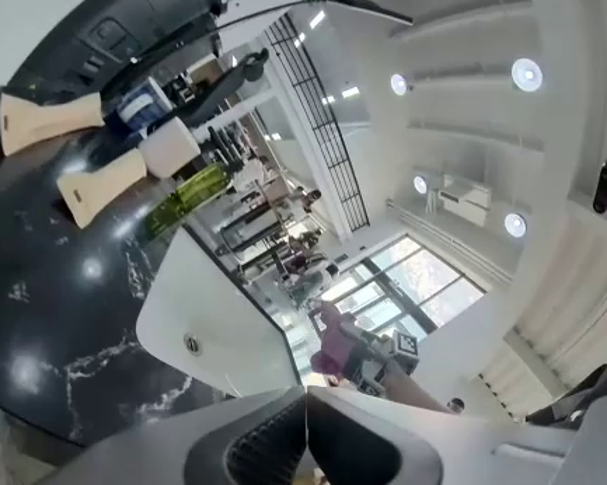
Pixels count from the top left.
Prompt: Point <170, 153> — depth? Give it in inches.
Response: 13.6

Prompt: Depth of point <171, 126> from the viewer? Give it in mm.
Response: 327

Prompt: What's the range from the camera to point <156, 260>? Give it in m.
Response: 0.230

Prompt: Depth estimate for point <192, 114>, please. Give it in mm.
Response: 1036

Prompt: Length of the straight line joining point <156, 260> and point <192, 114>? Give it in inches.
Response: 46.1

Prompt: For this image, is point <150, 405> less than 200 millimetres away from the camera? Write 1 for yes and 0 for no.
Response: 1

